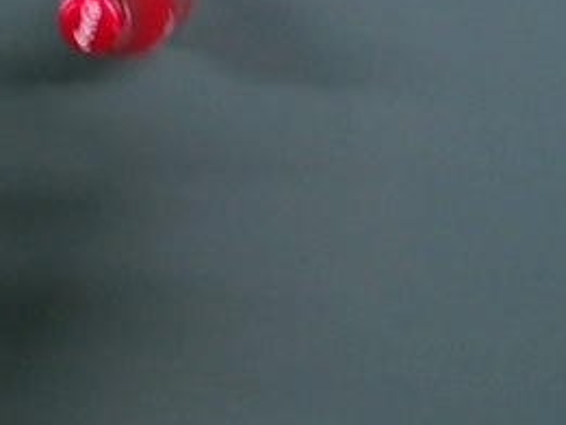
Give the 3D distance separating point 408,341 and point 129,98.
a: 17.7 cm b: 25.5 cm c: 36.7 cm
b

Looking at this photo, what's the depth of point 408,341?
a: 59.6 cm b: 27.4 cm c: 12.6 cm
a

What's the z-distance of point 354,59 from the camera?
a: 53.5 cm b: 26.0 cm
a

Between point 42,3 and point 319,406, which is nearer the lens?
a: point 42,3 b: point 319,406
a

